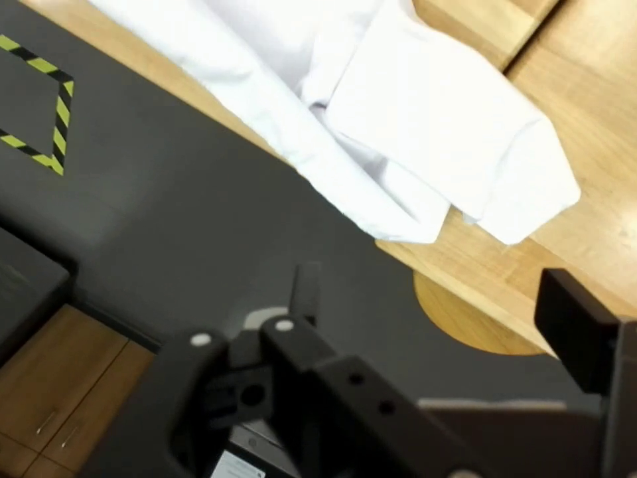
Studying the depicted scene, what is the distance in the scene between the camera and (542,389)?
1.776 metres

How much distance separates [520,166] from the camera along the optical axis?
355mm

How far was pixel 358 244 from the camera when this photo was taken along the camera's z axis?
161.6cm

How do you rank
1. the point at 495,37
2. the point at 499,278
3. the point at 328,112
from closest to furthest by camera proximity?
the point at 495,37
the point at 328,112
the point at 499,278

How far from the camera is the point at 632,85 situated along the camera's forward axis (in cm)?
32.0

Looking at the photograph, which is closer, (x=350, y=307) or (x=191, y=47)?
(x=191, y=47)

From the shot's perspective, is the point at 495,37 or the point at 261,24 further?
the point at 261,24

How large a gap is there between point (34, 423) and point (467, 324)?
189.3 centimetres

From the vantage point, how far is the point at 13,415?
201.3 centimetres

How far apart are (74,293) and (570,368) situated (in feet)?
8.158

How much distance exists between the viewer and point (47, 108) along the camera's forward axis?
1635 mm

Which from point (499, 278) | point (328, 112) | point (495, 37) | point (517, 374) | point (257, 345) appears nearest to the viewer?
point (257, 345)

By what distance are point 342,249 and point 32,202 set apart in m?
1.264

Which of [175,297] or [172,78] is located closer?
[172,78]

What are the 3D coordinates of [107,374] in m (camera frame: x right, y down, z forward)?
(-0.944, 0.611, 2.249)

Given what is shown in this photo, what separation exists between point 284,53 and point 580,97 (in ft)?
0.724

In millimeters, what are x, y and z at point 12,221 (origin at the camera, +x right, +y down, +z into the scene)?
(-1271, -73, 2108)

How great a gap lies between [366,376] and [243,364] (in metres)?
0.033

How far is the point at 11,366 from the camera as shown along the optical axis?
6.892ft

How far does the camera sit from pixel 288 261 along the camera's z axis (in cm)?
175.7

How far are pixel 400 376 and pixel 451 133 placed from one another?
1743mm

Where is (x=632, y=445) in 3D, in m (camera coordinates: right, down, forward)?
(0.049, 0.032, 0.073)

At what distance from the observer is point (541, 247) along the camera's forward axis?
417 millimetres
